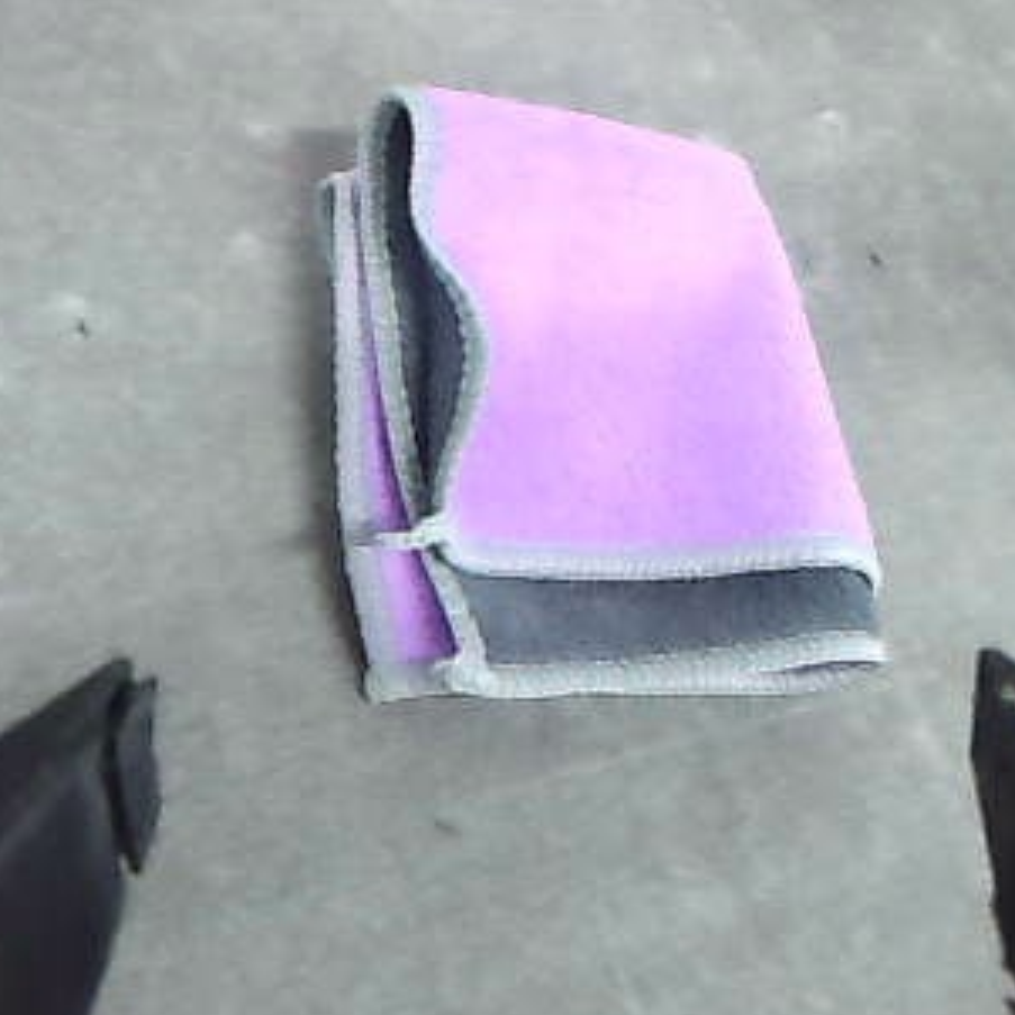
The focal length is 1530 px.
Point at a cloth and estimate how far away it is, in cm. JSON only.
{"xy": [601, 494], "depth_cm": 32.5}
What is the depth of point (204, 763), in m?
0.28
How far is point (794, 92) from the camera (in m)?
0.45
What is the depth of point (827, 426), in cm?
35.9
